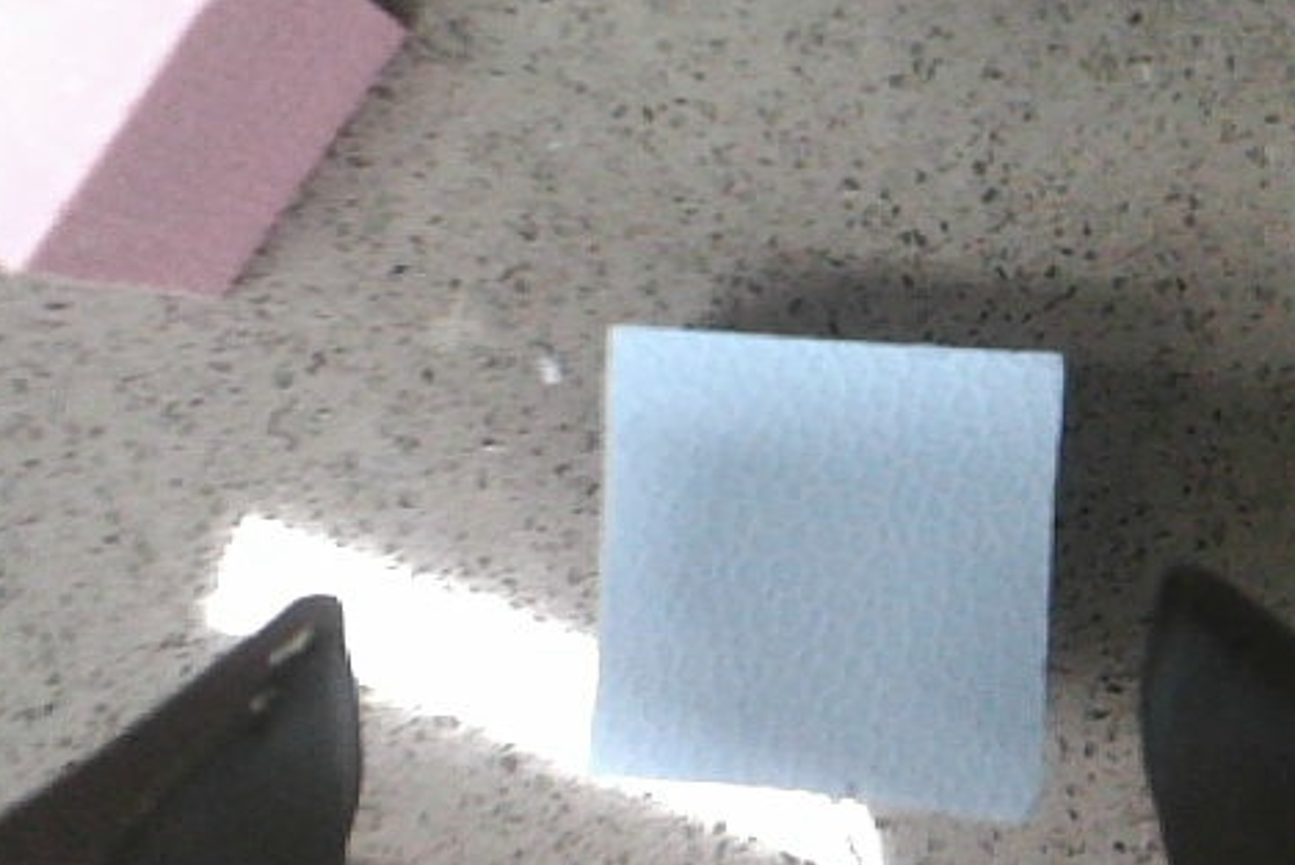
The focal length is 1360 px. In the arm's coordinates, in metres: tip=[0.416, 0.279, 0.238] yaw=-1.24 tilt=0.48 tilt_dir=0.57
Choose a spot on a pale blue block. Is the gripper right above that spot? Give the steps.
Pale blue block: pixel (826, 509)
Spot straight below the gripper: (833, 613)
Offset right in the picture ≈ 0.000 m
Offset up in the picture ≈ 0.013 m
Picture right, in the arm's axes = (cos(yaw), sin(yaw)) = (cos(-1.24), sin(-1.24)) = (0.325, -0.946)
Picture up, in the arm's axes = (-sin(yaw), cos(yaw)) = (0.946, 0.325)
Move = offset right × picture right + offset up × picture up = 0.000 × (0.325, -0.946) + 0.013 × (0.946, 0.325) = (0.012, 0.004) m
Target = tip + move = (0.416, 0.279) + (0.012, 0.004) = (0.428, 0.283) m
Length of the move = √(0.012² + 0.004²) = 0.013 m
Lined up (within 0.02 m)? 0.013 < 0.02, so yes
